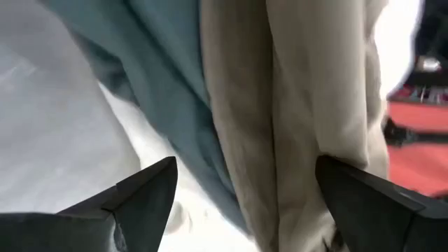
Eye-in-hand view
Query: Would the gripper have to move left or right to meet the cloth located at column 291, row 67?
A: left
B: right
Result: B: right
